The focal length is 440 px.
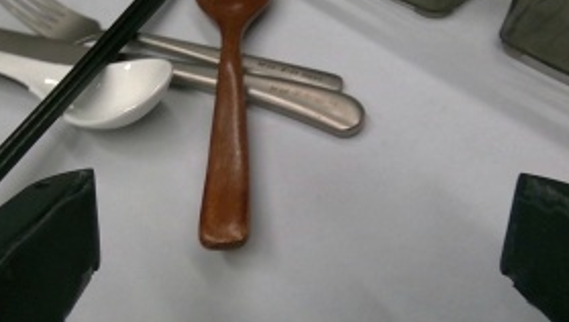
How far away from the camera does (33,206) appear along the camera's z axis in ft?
0.22

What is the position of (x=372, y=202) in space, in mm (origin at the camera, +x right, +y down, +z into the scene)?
(30, 14, 154)

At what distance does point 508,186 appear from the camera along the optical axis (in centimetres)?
15.6

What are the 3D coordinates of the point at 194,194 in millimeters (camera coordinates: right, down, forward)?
(-33, 12, 160)

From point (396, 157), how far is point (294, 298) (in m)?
0.07

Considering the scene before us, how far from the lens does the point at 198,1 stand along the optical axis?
0.715ft

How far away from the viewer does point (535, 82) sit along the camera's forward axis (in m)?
0.18

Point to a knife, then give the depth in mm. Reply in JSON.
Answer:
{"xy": [272, 96], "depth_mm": 181}

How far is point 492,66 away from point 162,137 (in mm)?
142

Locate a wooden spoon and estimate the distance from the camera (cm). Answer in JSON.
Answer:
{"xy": [227, 80], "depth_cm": 17.8}

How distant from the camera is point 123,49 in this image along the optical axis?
0.20 metres

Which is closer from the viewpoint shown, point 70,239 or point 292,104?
point 70,239

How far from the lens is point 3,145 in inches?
6.01

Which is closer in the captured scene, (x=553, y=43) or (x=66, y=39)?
(x=553, y=43)

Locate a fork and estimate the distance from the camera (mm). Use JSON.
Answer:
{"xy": [41, 13], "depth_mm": 237}

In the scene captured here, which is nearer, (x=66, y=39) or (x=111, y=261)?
(x=111, y=261)

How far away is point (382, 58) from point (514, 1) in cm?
5.5

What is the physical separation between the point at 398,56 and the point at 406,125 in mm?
41

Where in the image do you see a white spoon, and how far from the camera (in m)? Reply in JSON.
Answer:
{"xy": [98, 86], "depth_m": 0.185}

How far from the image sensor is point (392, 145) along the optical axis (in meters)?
0.17

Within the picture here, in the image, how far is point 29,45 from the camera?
0.21m
